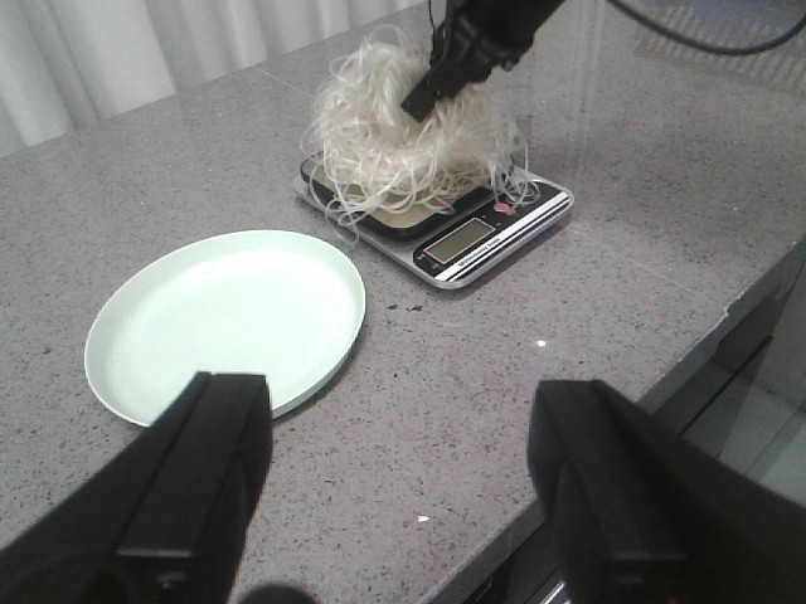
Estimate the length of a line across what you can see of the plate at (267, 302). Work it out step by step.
True size ≈ 18.2 cm
Edges: (89, 334), (363, 318)
Size in pixels = √((363 − 89)² + (334 − 318)²) = 274 px
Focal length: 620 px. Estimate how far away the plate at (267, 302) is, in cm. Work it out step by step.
Distance from the camera = focal length × true size / size in pixels = 620 × 18.2 / 274 = 41.2 cm
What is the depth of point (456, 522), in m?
0.312
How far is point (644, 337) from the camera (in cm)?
39.2
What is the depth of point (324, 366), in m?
0.380
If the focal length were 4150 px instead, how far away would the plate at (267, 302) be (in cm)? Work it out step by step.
Distance from the camera = focal length × true size / size in pixels = 4150 × 18.2 / 274 = 275.7 cm
